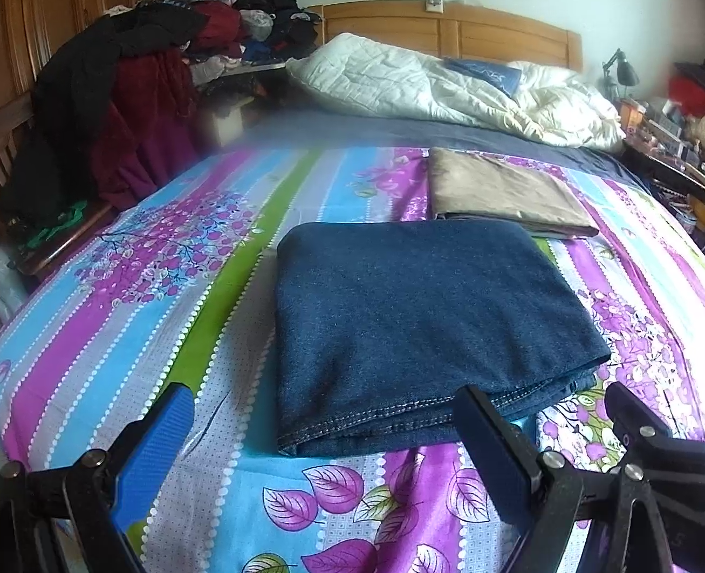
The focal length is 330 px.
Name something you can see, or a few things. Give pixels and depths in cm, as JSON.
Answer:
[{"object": "rumpled white duvet", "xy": [459, 93], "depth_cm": 106.0}, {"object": "striped floral bedsheet", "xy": [173, 304], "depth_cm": 38.1}]

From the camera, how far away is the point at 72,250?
74.2 centimetres

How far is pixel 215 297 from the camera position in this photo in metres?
0.389

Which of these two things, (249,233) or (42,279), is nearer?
(249,233)

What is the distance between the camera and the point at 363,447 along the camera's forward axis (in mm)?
245

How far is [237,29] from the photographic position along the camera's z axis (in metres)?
1.123

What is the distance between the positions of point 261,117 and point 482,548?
1526 millimetres

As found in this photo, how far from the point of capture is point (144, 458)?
6.6 centimetres

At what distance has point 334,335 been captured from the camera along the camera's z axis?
0.295 meters

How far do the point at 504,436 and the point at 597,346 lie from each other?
0.259 m

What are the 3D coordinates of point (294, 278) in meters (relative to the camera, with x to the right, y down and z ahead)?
(-0.058, -0.008, 0.335)

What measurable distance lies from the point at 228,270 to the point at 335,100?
1032 millimetres

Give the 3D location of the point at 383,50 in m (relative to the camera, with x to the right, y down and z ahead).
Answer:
(0.163, -1.021, 1.175)

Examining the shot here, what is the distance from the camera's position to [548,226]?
1.605ft

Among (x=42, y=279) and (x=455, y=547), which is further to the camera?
(x=42, y=279)

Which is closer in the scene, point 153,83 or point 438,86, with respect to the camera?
point 153,83

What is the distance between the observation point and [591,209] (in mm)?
607

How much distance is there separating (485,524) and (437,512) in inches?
1.64
